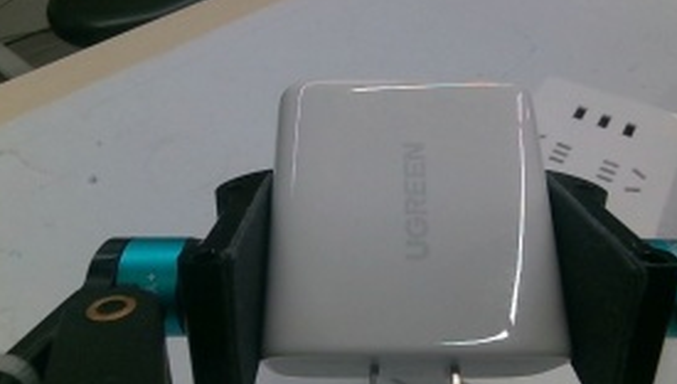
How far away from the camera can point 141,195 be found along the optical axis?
12.05 inches

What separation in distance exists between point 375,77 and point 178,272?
331 mm

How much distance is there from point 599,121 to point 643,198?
0.06 metres

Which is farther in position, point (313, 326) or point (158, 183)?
point (158, 183)

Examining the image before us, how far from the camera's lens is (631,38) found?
41.9 cm

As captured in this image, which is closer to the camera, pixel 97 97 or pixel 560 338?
pixel 560 338

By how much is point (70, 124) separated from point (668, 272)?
0.36 metres

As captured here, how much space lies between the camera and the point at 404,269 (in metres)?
0.09

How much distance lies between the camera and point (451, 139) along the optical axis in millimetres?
100

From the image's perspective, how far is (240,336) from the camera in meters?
0.08

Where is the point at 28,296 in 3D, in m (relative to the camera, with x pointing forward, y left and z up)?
(0.260, 0.149, -0.051)

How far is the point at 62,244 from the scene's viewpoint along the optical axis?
283mm

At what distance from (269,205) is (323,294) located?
0.02 meters

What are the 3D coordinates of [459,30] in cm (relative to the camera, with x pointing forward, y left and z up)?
(43.0, -9.7, 12.9)

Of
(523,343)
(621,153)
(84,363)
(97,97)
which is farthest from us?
(97,97)

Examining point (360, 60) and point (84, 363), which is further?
point (360, 60)

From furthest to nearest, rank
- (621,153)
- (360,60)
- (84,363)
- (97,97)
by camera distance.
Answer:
(360,60) → (97,97) → (621,153) → (84,363)

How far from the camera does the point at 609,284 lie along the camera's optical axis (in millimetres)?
76

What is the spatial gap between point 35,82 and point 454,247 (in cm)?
40.4

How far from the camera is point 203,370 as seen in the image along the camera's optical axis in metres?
0.08

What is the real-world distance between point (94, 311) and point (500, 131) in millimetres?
75

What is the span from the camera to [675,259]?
0.07m

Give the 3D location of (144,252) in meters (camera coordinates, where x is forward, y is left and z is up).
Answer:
(0.085, 0.031, -0.010)
